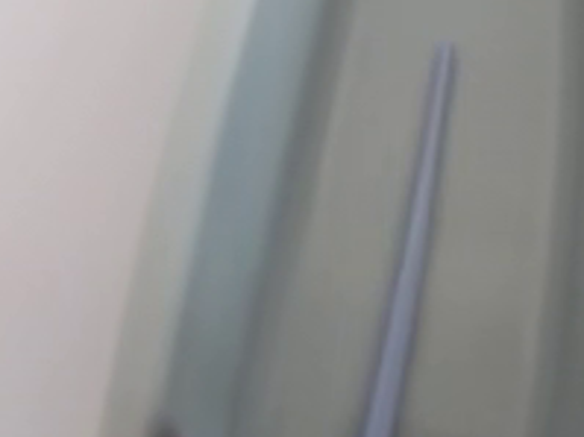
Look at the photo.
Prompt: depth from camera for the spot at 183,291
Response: 10.9 centimeters

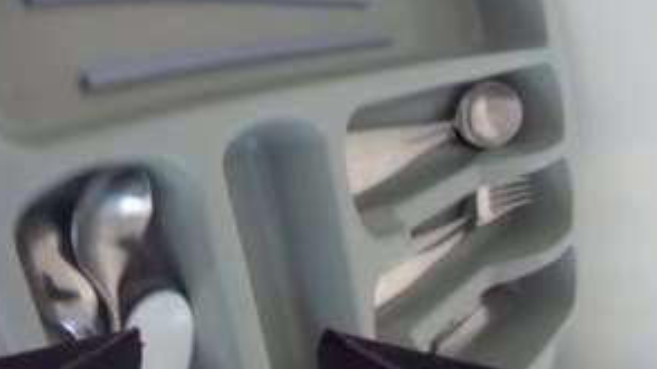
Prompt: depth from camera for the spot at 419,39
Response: 30.0 centimeters

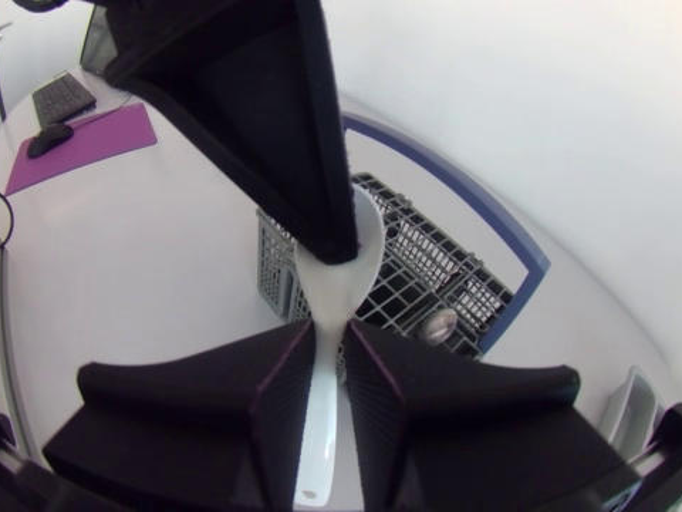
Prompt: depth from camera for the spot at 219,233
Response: 41.1 centimeters

